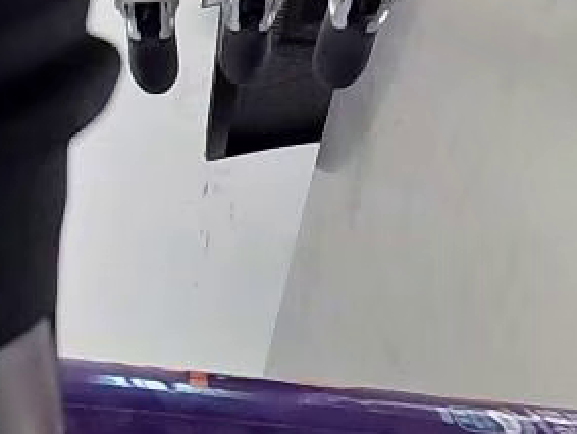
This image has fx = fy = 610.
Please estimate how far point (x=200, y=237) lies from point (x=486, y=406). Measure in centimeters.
90.4
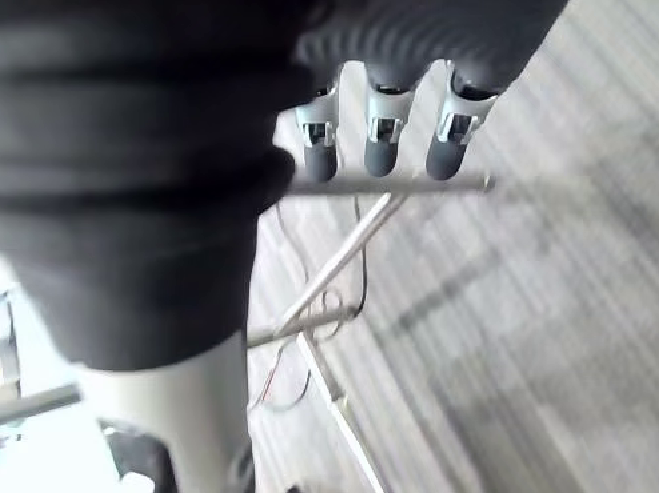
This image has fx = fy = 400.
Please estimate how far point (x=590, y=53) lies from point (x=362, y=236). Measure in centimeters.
39.6
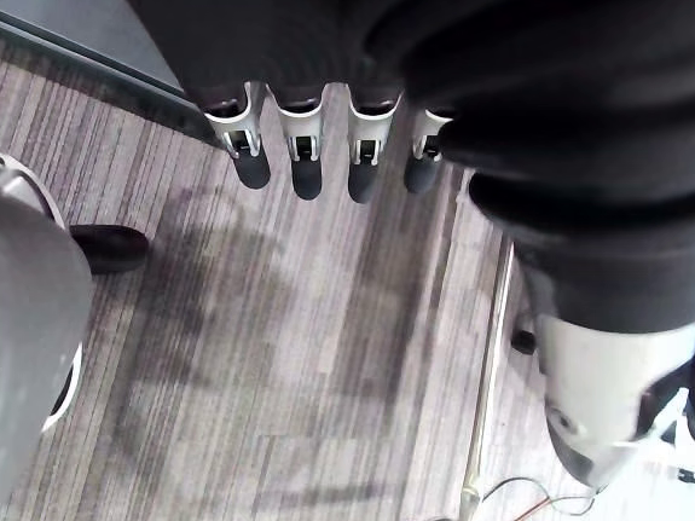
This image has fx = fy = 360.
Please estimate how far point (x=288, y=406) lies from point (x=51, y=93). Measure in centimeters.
55.3
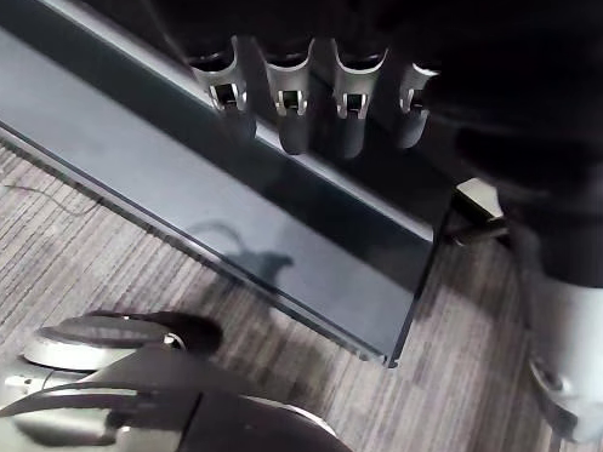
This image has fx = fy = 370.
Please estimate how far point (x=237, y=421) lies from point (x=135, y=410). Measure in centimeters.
3.6
